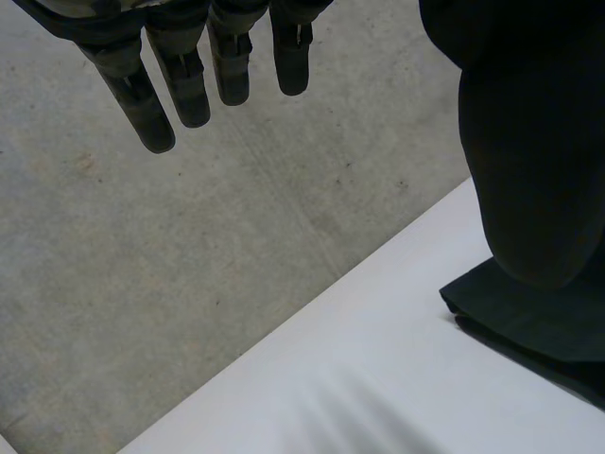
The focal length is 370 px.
### Give me the range from the camera to the spot at column 187, row 166. Report lengths in millimetres. Number only.
633

### Is it the spot at column 264, row 400 or the spot at column 72, row 348 that's closer to the camera?
spot at column 264, row 400

### Is the spot at column 343, row 309 nearer than 1000 mm to the camera or not?
Yes.

### Need depth of the spot at column 267, row 358 from the camera. Report lengths in millimetres. Number only.
561

### Now find how far the spot at column 264, row 400 is from the spot at column 343, row 309. Report lengths in millimetres. Number only.
176

### Depth estimate for the spot at column 271, row 403, please. Report lengths in millimetres. Number only.
432

### What's the depth to the spot at column 167, row 218 (millimetres)? Number only.
623

